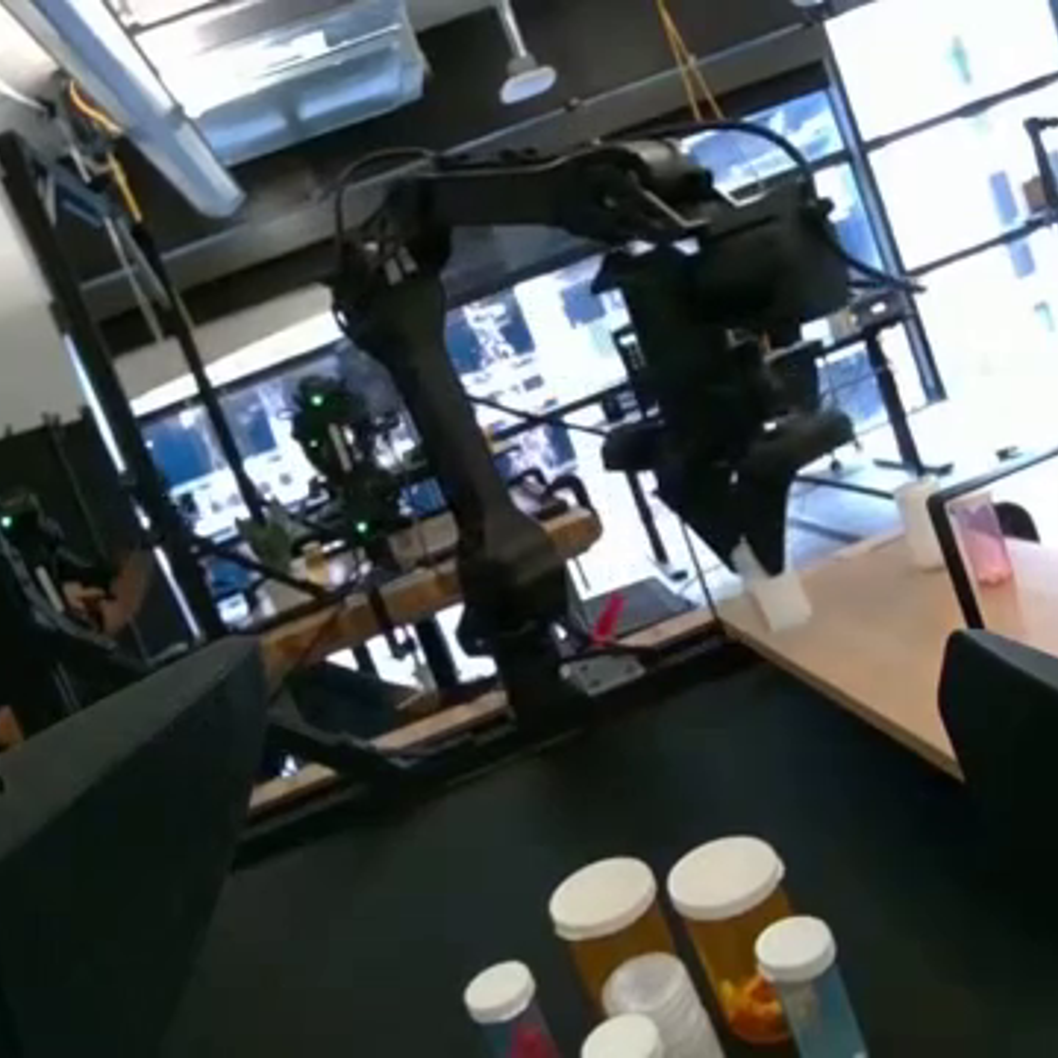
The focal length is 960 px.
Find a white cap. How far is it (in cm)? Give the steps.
Pixel: (727, 877)
Opposite edges: (674, 903), (774, 853)
Span in pixels = sqrt((774 - 674)^2 + (903 - 853)^2) = 112 px
True span ≈ 4.3 cm
Depth = focal length * true span / span in pixels = 960 * 4.3 / 112 = 36.9 cm
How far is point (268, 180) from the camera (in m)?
3.814
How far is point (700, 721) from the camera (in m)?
0.693
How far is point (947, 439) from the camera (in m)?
3.740
